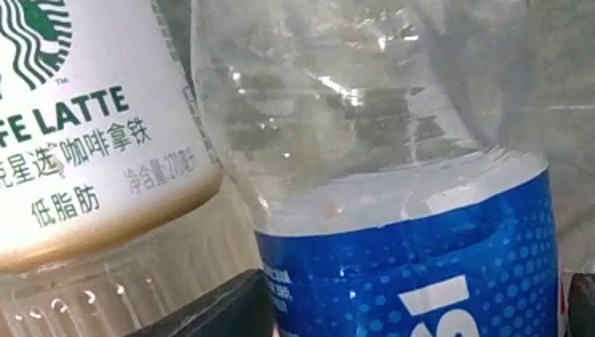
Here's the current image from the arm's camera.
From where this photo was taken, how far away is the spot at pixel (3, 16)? Maybe 0.132 m.
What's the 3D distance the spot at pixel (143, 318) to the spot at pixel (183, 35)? Around 0.069 m.
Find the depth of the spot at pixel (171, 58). Close to 0.140 m.
